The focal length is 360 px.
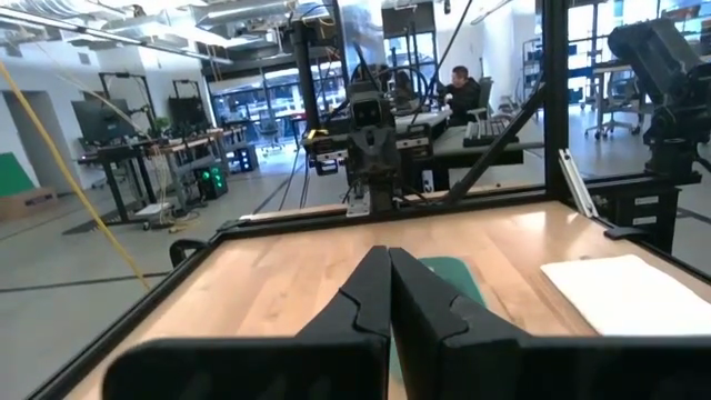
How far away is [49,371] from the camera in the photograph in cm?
183.6

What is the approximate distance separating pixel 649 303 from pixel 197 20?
5.952 m

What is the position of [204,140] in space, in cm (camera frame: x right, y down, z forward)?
(-215.4, -88.6, 502.8)

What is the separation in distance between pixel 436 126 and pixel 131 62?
5.468m

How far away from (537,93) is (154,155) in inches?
182.63

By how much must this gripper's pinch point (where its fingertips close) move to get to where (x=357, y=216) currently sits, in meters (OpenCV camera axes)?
(-0.013, 0.008, 0.671)

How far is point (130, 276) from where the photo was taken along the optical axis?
9.520 ft

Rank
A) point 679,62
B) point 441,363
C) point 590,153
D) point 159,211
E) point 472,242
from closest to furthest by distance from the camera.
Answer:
point 441,363
point 472,242
point 679,62
point 590,153
point 159,211

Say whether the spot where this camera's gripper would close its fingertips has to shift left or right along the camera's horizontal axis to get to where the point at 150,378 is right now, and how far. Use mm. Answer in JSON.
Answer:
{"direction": "left", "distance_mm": 31}

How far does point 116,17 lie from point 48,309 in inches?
159.09

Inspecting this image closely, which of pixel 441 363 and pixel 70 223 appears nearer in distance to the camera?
pixel 441 363

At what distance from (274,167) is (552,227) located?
538.7 cm

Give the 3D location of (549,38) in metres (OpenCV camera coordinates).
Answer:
(0.357, -0.309, 0.665)

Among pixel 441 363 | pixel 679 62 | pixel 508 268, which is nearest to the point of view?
pixel 441 363

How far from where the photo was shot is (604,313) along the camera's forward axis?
0.369 m

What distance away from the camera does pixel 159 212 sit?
14.047ft

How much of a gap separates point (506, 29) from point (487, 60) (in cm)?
41.8

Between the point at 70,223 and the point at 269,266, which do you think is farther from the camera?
the point at 70,223

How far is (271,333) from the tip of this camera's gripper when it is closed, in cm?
38.0

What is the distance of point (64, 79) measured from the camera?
4.854 meters

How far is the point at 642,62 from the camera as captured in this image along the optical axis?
2.419 ft

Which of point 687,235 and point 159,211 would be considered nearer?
point 687,235

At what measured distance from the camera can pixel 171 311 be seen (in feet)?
1.733

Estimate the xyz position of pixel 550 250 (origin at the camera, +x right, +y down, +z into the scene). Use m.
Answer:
(0.292, 0.071, 0.545)

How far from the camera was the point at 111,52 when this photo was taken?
5.030 m

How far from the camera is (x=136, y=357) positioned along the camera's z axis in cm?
3.6

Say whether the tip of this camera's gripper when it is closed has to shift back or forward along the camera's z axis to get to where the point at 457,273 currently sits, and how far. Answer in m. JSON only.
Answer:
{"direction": "forward", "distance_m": 0.307}
